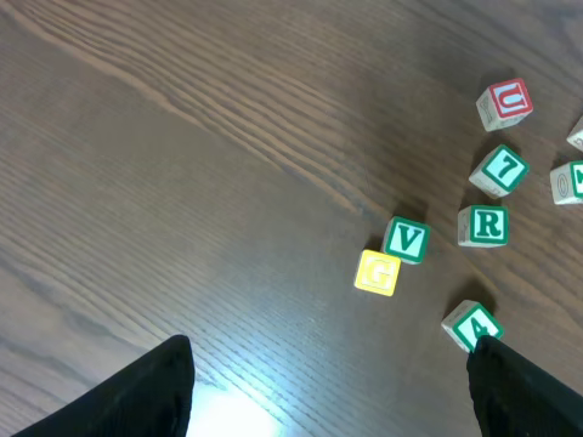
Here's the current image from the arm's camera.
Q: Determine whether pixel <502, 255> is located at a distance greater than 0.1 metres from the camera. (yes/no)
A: Yes.
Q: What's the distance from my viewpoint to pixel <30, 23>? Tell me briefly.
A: 0.396 metres from the camera.
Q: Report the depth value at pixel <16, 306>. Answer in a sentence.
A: It's roughly 0.357 metres from the lens.
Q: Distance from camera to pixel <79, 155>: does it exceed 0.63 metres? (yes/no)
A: No.
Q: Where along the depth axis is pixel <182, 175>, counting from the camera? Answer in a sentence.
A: The camera is 0.359 metres from pixel <182, 175>.
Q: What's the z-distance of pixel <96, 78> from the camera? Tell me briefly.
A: About 0.381 metres from the camera.
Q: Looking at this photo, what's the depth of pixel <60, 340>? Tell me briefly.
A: About 0.349 metres from the camera.
